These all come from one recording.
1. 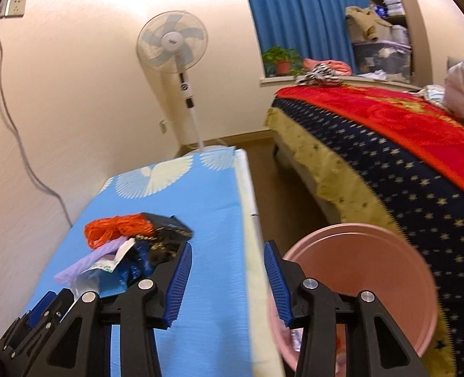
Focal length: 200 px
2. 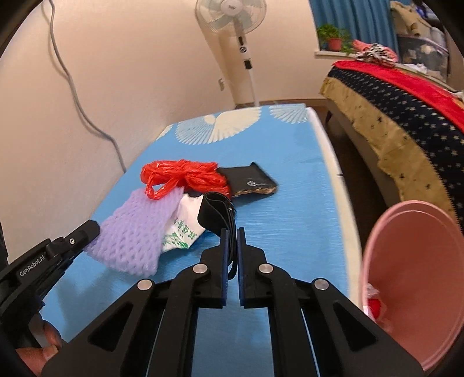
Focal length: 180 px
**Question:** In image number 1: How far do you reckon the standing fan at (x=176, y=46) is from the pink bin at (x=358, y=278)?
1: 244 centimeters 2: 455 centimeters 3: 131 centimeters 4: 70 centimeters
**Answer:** 3: 131 centimeters

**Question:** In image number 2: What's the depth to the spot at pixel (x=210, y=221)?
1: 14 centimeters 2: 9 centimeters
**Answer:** 1: 14 centimeters

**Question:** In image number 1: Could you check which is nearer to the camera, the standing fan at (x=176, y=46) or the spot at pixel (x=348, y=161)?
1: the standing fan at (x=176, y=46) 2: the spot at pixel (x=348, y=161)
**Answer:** 2: the spot at pixel (x=348, y=161)

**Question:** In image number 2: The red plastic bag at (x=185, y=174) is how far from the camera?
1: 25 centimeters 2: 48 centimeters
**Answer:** 1: 25 centimeters

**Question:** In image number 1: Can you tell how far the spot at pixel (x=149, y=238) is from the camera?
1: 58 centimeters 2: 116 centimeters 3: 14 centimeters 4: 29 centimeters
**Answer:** 4: 29 centimeters

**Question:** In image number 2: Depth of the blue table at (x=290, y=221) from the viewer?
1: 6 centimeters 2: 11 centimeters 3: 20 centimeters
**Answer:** 3: 20 centimeters

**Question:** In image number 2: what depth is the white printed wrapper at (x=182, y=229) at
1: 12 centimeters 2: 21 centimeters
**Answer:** 2: 21 centimeters

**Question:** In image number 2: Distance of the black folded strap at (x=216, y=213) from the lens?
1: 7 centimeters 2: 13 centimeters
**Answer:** 2: 13 centimeters

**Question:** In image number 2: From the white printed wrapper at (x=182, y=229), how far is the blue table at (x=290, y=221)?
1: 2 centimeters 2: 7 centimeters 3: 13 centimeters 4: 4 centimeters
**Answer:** 3: 13 centimeters

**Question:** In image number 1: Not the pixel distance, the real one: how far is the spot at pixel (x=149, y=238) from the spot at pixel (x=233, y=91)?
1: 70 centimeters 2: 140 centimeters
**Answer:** 2: 140 centimeters

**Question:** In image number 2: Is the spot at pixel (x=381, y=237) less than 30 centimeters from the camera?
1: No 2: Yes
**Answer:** 2: Yes

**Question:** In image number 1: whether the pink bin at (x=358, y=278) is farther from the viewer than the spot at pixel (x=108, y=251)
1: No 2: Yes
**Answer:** 2: Yes

